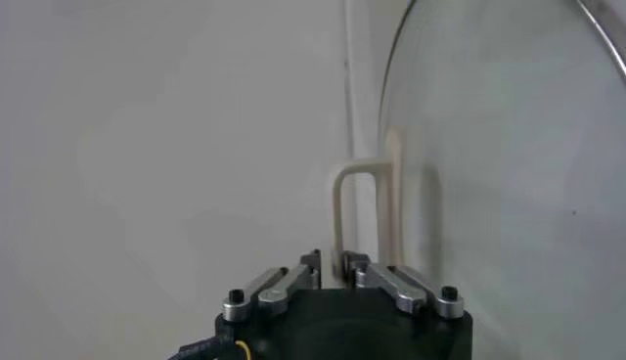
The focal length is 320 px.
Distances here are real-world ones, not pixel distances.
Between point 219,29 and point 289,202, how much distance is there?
30.7 centimetres

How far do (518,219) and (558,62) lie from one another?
0.063 m

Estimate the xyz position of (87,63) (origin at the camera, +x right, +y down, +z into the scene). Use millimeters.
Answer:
(-372, -195, 517)

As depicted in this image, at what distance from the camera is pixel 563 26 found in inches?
4.11

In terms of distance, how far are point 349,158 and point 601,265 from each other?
470 millimetres

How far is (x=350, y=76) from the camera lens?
515 mm

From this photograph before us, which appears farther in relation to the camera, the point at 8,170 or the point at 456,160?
the point at 8,170

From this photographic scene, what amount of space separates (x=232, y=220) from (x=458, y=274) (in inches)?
17.87

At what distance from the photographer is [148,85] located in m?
0.529

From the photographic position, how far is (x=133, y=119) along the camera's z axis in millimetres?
539

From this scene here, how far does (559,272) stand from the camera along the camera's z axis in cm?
11.6

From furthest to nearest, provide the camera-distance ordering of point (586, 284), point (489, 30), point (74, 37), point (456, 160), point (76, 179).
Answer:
point (76, 179)
point (74, 37)
point (456, 160)
point (489, 30)
point (586, 284)

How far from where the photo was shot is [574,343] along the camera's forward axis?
11.2 cm

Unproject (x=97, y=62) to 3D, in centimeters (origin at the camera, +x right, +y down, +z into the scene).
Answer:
(-35.6, -19.7, 51.7)

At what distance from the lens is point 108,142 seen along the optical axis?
1.782 ft

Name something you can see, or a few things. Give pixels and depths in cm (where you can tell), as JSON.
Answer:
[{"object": "handle", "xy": [337, 211]}, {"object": "cover", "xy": [510, 147], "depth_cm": 13.5}]

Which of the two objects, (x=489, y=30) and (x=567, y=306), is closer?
(x=567, y=306)

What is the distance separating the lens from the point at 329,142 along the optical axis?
55.7cm
